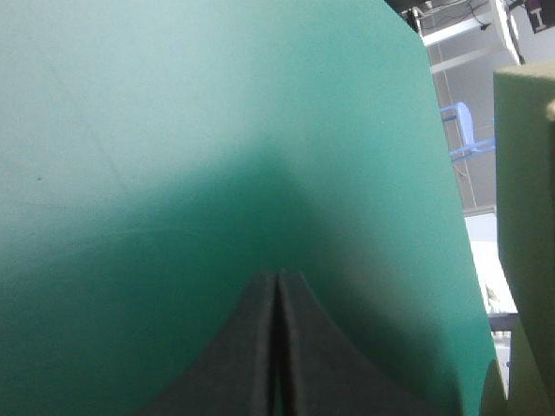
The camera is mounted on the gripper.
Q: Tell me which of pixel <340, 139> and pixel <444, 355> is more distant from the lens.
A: I think pixel <444, 355>.
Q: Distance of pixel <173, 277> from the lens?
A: About 219 millimetres.
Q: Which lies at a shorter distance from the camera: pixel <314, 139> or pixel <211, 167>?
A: Pixel <211, 167>, I think.
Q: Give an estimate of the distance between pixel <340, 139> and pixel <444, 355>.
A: Approximately 274 millimetres.
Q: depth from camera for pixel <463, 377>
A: Close to 556 millimetres.
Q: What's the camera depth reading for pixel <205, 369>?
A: 76 millimetres, roughly.
